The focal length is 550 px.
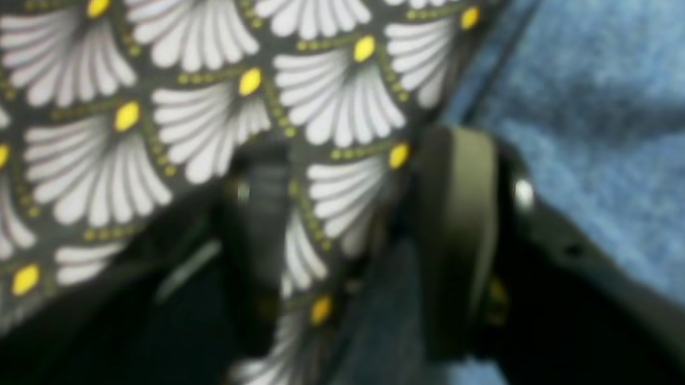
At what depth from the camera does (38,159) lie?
118 mm

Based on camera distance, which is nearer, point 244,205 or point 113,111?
point 244,205

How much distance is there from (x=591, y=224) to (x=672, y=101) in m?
0.036

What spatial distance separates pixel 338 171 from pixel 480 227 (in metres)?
0.047

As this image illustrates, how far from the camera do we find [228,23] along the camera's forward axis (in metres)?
0.128

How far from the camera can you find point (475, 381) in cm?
11.5

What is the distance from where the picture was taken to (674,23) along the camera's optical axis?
133mm

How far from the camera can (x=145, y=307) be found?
7.5cm

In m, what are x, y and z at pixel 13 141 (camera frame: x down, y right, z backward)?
(-0.011, -0.069, -0.118)

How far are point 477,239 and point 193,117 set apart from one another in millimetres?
70

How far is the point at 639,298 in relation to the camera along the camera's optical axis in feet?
0.222

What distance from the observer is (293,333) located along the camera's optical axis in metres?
0.119

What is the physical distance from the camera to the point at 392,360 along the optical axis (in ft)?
0.383

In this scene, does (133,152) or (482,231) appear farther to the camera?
(133,152)

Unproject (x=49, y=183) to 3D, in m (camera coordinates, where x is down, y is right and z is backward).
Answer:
(-0.002, -0.062, -0.118)

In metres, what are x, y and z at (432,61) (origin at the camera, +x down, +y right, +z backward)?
(-0.032, 0.022, -0.132)

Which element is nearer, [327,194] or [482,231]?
[482,231]

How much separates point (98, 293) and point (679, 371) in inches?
2.75

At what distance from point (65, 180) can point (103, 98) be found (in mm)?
19

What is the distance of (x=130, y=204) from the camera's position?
119 millimetres

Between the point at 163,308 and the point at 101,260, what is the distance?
0.046m
